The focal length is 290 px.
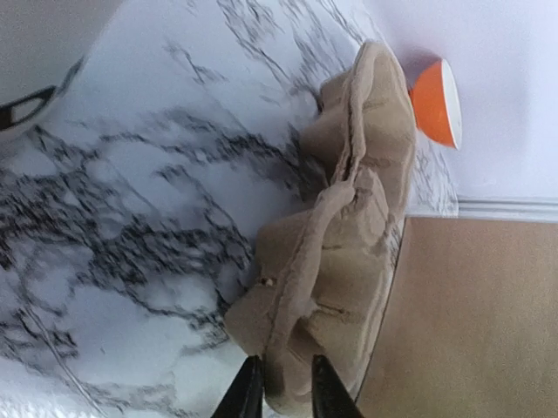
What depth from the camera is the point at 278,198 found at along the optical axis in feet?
0.545

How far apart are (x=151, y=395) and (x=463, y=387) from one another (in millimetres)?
262

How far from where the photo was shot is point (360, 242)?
14.9 centimetres

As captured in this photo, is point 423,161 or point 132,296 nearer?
point 132,296

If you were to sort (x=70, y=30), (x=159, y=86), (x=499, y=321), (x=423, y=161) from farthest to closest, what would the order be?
1. (x=423, y=161)
2. (x=499, y=321)
3. (x=159, y=86)
4. (x=70, y=30)

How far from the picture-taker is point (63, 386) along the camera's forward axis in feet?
0.258

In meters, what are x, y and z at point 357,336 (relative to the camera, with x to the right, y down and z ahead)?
(0.041, 0.068, 0.151)

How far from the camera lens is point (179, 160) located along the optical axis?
12.0cm

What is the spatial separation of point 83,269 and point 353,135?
0.126 m

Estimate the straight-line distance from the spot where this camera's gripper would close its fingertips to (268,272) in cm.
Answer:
6.1

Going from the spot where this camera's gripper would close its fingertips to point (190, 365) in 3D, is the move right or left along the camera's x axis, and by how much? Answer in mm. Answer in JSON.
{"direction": "left", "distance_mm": 46}

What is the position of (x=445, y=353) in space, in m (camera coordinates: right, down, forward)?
(0.156, 0.134, 0.235)

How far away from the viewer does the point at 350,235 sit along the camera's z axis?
144 mm

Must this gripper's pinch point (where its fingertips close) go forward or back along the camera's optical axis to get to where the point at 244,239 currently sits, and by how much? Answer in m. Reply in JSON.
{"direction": "forward", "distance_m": 0.055}

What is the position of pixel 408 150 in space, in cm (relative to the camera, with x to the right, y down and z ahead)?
(8.9, -4.6, 19.5)

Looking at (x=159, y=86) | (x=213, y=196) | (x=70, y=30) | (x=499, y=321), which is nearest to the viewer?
(x=70, y=30)

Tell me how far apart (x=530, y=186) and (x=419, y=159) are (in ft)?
1.342

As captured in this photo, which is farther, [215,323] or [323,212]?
[215,323]

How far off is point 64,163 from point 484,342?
32.8 centimetres

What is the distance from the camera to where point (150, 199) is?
0.363ft

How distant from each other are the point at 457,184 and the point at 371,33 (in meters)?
0.494

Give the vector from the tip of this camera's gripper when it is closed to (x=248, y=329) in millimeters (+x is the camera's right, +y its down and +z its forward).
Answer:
(-16, -3, 28)

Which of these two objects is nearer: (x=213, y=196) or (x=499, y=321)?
(x=213, y=196)

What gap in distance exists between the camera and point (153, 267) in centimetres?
11.2

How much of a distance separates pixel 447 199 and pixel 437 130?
0.270m

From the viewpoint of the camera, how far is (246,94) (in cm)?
14.5

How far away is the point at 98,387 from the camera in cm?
8.9
